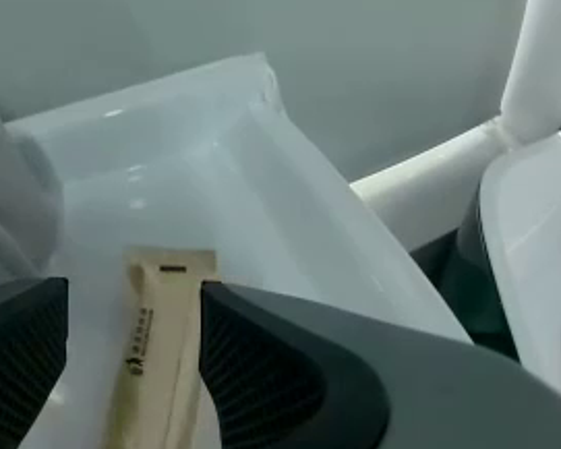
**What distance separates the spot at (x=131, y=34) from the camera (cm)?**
It's 26.9 centimeters away.

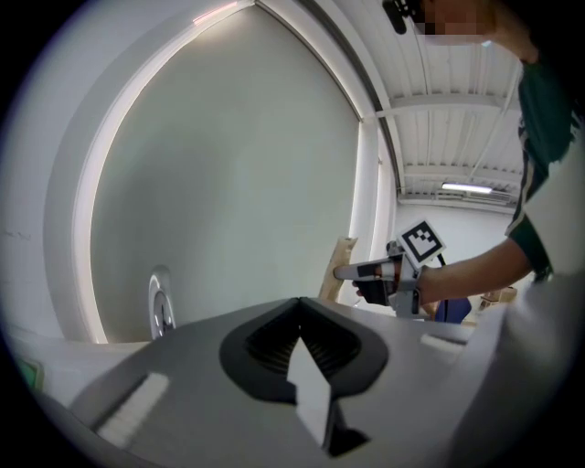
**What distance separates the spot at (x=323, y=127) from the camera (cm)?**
It's 77.2 centimeters away.

